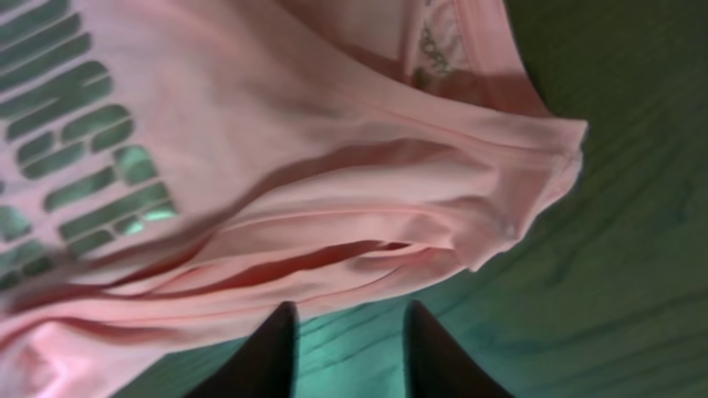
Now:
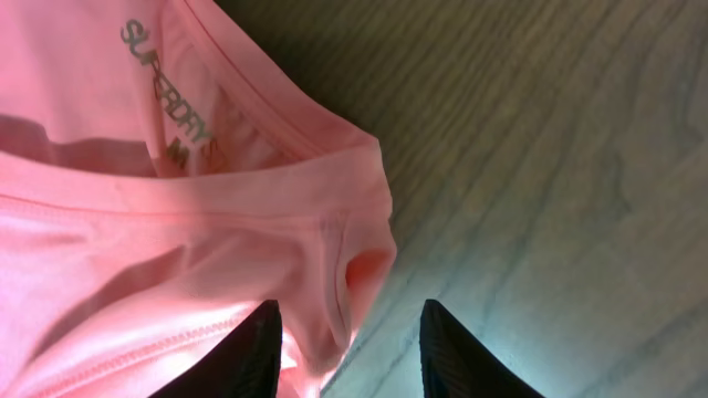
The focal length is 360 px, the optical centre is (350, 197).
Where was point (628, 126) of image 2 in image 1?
[707, 166]
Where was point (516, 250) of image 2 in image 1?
[604, 222]
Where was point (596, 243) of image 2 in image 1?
[654, 235]
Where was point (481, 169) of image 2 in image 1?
[605, 162]
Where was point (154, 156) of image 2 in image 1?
[409, 73]
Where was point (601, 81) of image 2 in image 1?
[703, 130]
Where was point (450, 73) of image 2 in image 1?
[613, 90]
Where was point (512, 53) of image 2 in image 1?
[657, 91]
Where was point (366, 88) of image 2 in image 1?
[556, 80]
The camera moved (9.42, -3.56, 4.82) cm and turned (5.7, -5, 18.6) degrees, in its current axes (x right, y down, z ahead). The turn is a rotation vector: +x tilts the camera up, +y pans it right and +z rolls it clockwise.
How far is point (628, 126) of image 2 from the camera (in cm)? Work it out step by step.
In image 1: (707, 166)
Lens distortion: small
With the camera's turn undone = (707, 166) rotated by (-5.7, 5, -18.6) degrees = (740, 74)
Shift in x = 740 - 628 = 112 px
Pixels from centre = 740 - 350 = 390 px
Depth = (focal length * move right - pixels from centre * move ahead) / shift = (360 * 9.42 - 390 * 4.82) / 112 = (3391.2 - 1879.8) / 112 = 1511.4 / 112 = 13.5 cm
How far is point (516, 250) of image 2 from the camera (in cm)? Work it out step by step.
In image 1: (604, 222)
Lens distortion: small
With the camera's turn undone = (604, 222) rotated by (-5.7, 5, -18.6) degrees = (654, 167)
Shift in x = 654 - 516 = 138 px
Pixels from centre = 654 - 350 = 304 px
Depth = (focal length * move right - pixels from centre * move ahead) / shift = (360 * 9.42 - 304 * 4.82) / 138 = (3391.2 - 1465.28) / 138 = 1925.92 / 138 = 14.0 cm
